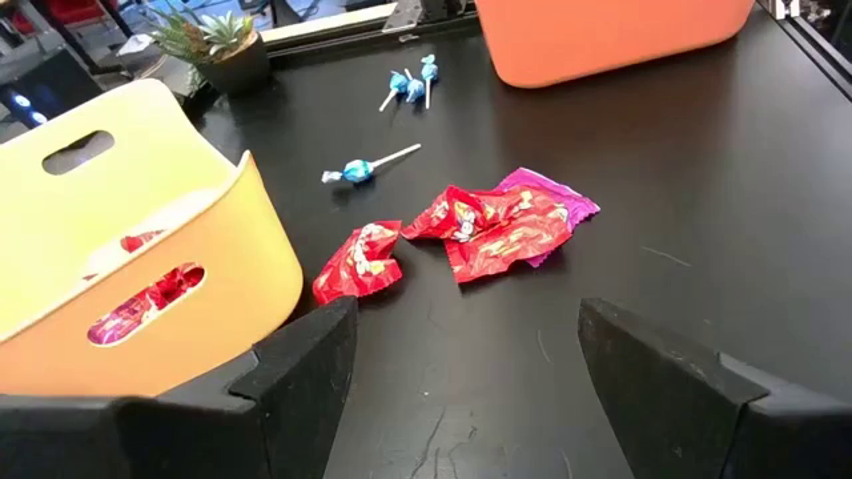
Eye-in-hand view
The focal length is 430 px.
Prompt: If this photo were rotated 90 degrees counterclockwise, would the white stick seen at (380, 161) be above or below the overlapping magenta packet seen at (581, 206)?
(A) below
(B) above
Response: (A) below

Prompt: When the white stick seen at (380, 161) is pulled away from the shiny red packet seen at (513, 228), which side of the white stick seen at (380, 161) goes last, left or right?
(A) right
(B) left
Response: (A) right

